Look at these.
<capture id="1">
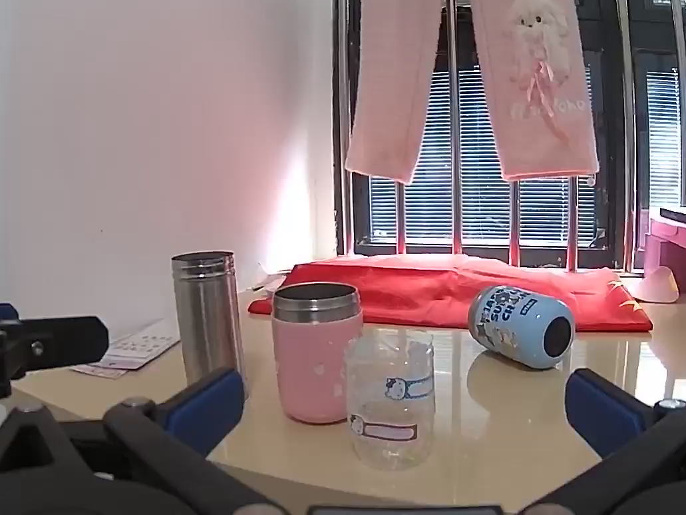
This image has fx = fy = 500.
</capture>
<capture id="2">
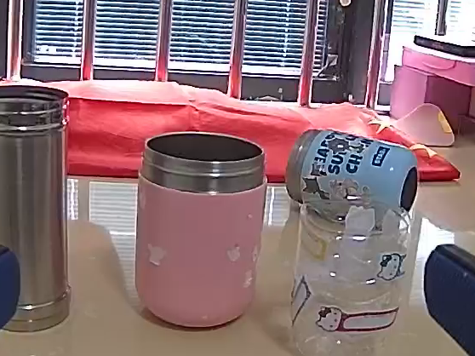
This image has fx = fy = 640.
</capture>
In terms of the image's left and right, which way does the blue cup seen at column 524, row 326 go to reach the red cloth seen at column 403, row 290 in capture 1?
left
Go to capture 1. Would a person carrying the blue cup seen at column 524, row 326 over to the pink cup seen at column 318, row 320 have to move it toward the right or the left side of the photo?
left
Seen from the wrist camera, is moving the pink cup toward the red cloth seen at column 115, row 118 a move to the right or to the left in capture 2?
left
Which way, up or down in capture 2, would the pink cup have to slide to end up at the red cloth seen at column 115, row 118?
up
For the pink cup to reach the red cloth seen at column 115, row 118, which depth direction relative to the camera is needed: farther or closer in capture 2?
farther
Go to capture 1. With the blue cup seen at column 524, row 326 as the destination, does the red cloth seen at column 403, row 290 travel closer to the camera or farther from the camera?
closer
